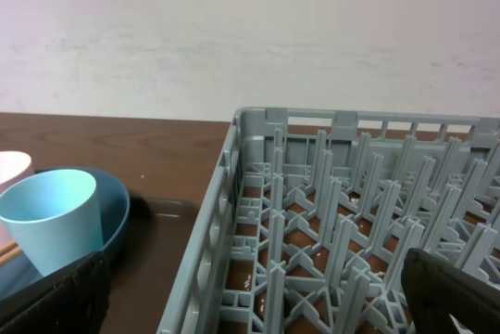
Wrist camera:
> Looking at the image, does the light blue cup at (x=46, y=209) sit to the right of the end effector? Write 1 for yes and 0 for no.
0
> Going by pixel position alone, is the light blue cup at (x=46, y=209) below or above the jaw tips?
above
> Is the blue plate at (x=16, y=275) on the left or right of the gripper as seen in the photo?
left
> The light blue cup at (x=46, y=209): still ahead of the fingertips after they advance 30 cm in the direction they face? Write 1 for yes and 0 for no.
0
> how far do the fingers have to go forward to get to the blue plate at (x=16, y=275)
14.1 cm
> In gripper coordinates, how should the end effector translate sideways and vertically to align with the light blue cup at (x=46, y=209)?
19.4 cm to the left, 8.5 cm down
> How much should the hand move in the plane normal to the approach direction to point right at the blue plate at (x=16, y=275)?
22.2 cm to the left, 14.1 cm down
